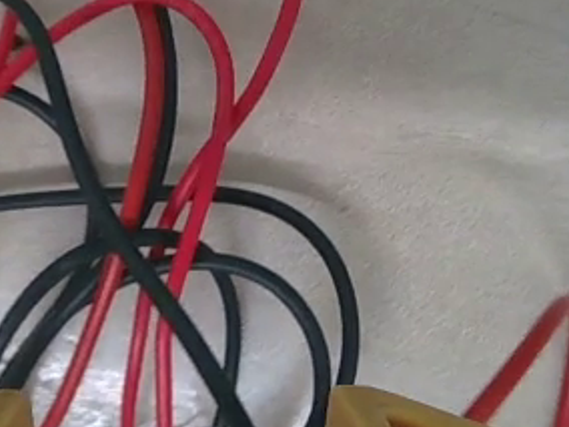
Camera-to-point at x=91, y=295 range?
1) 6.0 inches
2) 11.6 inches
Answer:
1
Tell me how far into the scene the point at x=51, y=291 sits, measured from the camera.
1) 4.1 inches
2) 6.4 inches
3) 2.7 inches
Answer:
2
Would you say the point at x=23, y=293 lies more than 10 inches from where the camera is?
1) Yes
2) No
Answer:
2
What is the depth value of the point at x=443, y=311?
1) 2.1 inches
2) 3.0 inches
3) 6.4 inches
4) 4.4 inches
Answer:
3
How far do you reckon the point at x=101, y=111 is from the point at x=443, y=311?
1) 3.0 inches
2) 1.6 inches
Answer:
1
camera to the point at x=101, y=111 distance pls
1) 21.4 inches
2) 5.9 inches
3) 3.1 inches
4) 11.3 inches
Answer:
2
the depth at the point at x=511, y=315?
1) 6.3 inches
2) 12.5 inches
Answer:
1
